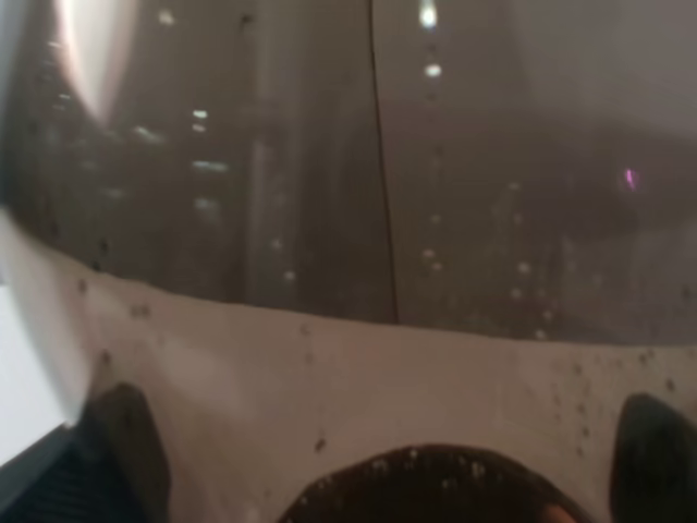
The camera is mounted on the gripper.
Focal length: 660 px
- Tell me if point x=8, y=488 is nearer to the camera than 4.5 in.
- Yes
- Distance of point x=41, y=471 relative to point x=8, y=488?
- 0.3 in
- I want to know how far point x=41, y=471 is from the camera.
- 3.9 in
